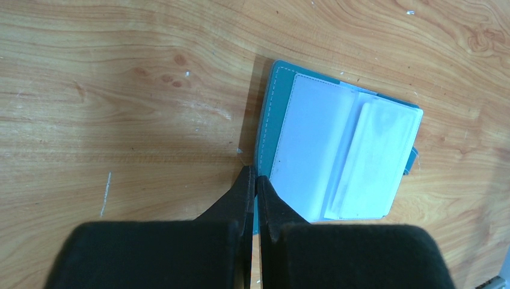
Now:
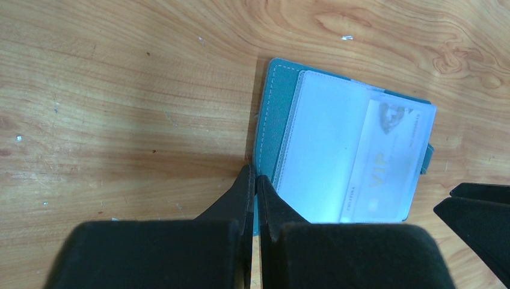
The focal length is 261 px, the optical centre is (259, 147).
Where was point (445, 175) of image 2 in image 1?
[464, 142]
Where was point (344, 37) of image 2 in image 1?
[408, 12]
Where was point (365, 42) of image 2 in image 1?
[422, 18]
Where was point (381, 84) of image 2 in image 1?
[428, 56]
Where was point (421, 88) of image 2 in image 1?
[456, 63]
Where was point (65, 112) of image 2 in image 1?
[219, 54]
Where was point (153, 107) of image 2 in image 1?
[275, 57]
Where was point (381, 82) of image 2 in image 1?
[428, 54]
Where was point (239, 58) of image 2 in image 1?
[336, 22]
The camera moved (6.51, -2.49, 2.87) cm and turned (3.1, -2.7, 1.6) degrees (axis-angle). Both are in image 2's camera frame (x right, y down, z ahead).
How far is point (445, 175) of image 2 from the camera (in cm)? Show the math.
Same point in image 1: (464, 142)
Lens distortion: small
With the camera's turn undone = (464, 142) rotated by (-3.1, 2.7, -1.6) degrees = (485, 150)
Disparity in x = 485 - 445 = 40 px
Pixels from centre = 485 - 259 = 226 px
Depth = (focal length * move right - pixels from centre * move ahead) / disparity = (261 * 6.51 - 226 * 2.87) / 40 = (1699.11 - 648.62) / 40 = 1050.49 / 40 = 26.3 cm
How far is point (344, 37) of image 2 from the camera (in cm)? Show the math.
Same point in image 1: (408, 12)
Lens distortion: small
With the camera's turn undone = (408, 12) rotated by (-3.1, 2.7, -1.6) degrees = (417, 22)
Disparity in x = 417 - 344 = 73 px
Pixels from centre = 417 - 259 = 158 px
Depth = (focal length * move right - pixels from centre * move ahead) / disparity = (261 * 6.51 - 158 * 2.87) / 73 = (1699.11 - 453.46) / 73 = 1245.65 / 73 = 17.1 cm
